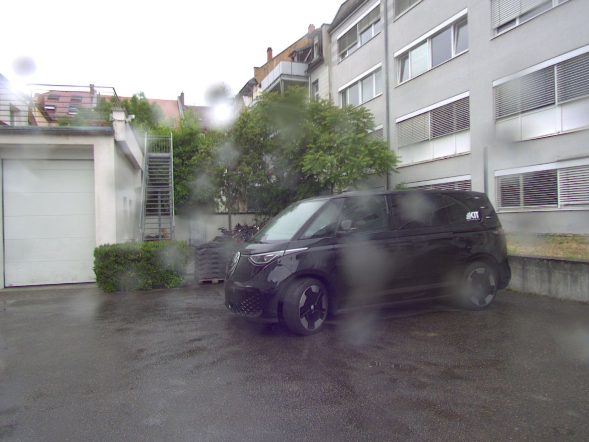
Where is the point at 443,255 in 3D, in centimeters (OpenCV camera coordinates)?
(217, 49, 608)

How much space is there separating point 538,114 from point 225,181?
11657 millimetres

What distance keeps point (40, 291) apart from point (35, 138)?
12.3 ft

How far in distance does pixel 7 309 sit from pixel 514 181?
52.0 ft

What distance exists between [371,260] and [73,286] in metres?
8.53

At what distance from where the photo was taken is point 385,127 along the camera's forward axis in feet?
65.9

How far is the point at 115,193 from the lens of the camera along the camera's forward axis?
33.4 ft

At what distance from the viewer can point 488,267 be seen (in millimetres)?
6478

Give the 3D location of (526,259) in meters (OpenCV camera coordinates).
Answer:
(4.15, 0.67, 7.63)

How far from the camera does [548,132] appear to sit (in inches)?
515

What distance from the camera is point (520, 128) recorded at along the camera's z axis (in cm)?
1390

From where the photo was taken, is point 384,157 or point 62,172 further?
point 384,157

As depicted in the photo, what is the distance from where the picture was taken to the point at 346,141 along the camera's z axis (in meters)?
16.7

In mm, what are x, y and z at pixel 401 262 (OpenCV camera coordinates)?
(1463, 558, 5717)

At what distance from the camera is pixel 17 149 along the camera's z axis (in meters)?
9.90

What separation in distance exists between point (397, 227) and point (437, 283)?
3.32ft

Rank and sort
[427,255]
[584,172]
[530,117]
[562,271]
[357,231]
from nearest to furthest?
[357,231] → [427,255] → [562,271] → [584,172] → [530,117]

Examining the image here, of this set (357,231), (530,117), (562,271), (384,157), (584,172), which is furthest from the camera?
(384,157)

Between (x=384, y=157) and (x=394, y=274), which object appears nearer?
(x=394, y=274)

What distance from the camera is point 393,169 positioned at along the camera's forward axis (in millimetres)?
16348

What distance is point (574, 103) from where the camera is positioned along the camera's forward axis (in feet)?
40.6

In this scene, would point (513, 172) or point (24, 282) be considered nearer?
point (24, 282)

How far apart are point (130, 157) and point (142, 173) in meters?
4.18
